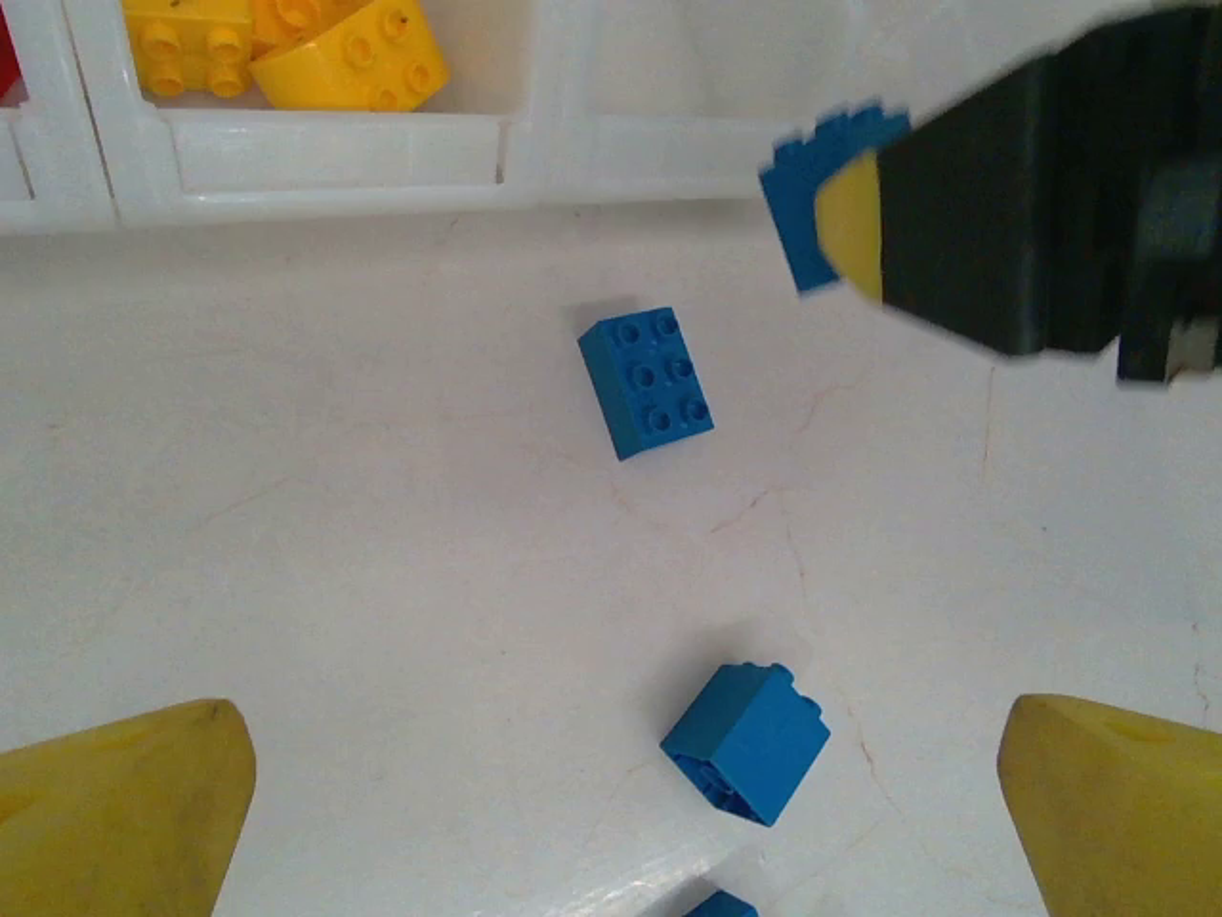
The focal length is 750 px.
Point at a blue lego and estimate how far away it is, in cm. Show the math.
Location: (642, 373)
Edge pixels: (623, 316), (666, 442)
Size in pixels = sqrt((666 - 623)^2 + (442 - 316)^2) = 133 px
Physical size ≈ 4.6 cm
Distance = focal length * physical size / size in pixels = 750 * 4.6 / 133 = 25.9 cm
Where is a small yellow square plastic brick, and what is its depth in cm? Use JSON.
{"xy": [379, 62], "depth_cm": 23.0}
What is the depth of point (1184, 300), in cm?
13.2
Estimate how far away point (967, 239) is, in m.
0.16
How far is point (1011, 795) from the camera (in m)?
0.09
